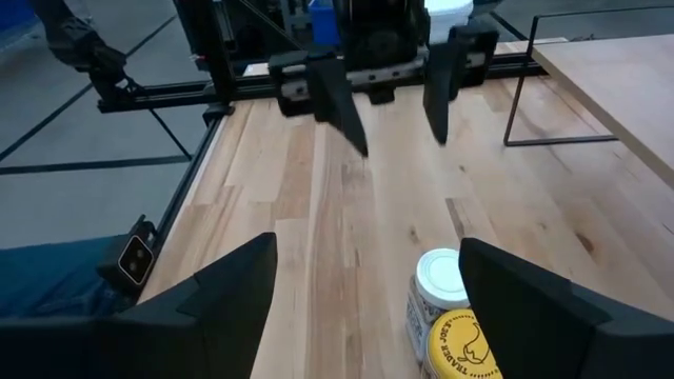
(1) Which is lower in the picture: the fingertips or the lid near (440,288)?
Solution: the lid near (440,288)
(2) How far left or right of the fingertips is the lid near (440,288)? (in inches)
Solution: 2.4 inches right
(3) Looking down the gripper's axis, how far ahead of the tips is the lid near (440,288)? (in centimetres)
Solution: 10.0 centimetres
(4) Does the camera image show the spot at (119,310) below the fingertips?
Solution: yes
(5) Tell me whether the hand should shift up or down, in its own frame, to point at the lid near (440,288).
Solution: down
